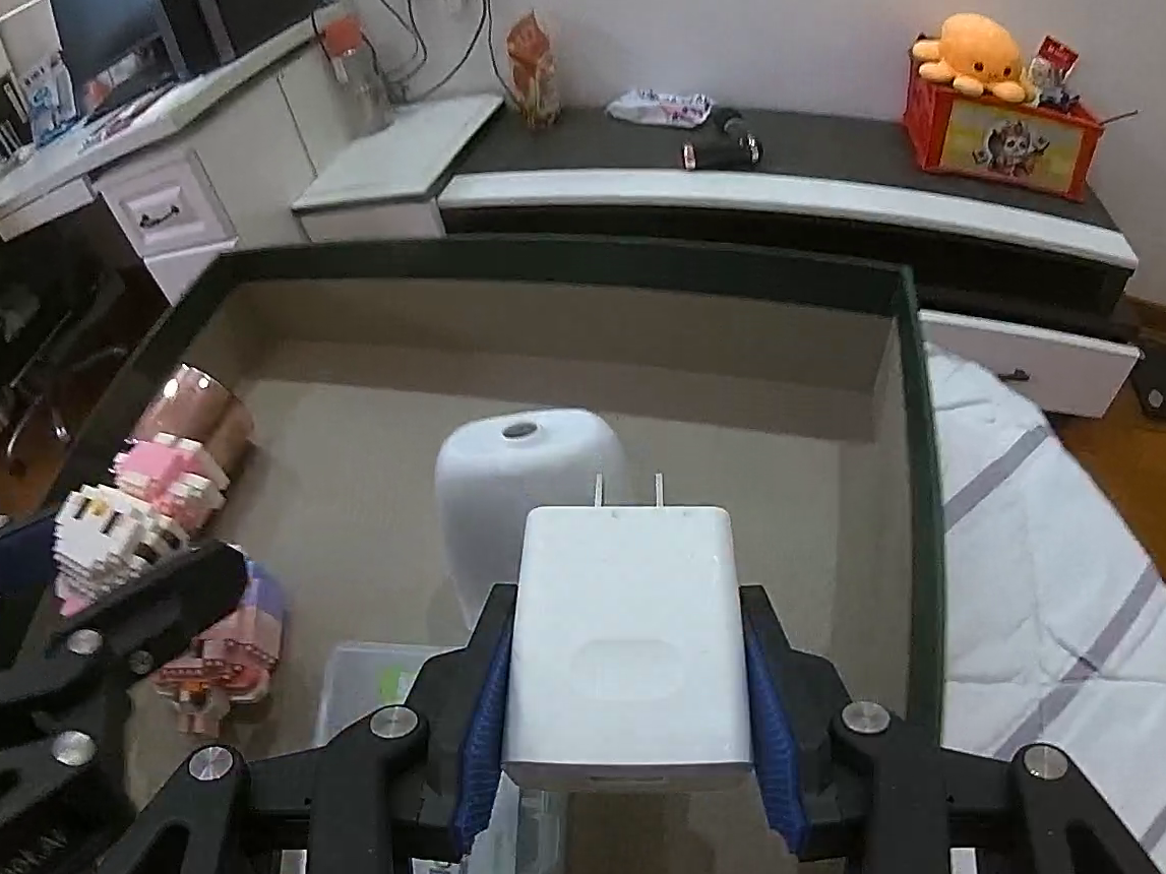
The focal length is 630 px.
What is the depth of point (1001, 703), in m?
0.144
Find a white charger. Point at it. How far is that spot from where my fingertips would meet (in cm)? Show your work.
Where the fingertips would meet: pixel (629, 621), depth ≈ 12.9 cm
White charger: pixel (626, 634), depth ≈ 9.8 cm
Ahead = object depth - fingertip depth = 9.8 - 12.9 = -3.1 cm
Right of the fingertips ≈ -0.1 cm
Down from the fingertips ≈ -0.6 cm
Distance = sqrt(ahead^2 + right^2 + down^2) = sqrt((-3.1)^2 + (-0.1)^2 + (-0.6)^2) = 3.2 cm
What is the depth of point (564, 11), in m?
0.976
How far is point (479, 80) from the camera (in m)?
1.116
